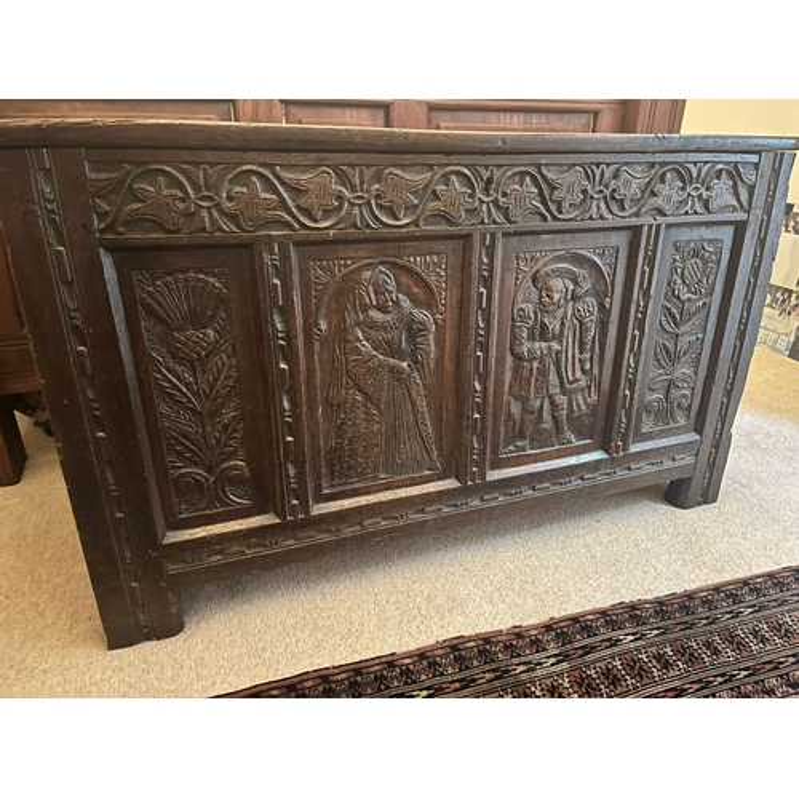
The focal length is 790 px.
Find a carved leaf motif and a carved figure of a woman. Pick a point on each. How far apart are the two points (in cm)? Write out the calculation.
Carved leaf motif: at (195, 387), depth ≈ 105.8 cm
Carved figure of a woman: at (381, 385), depth ≈ 114.5 cm
Offset across the image ≈ 24.7 cm
Depth offset = 114.5 − 105.8 = 8.7 cm
Straight-line distance = √(offset across the image² + depth offset²) = √(24.7² + 8.7²) = 26.2 cm
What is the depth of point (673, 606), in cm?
119.8
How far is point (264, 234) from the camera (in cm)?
100.6
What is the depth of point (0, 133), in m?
0.887
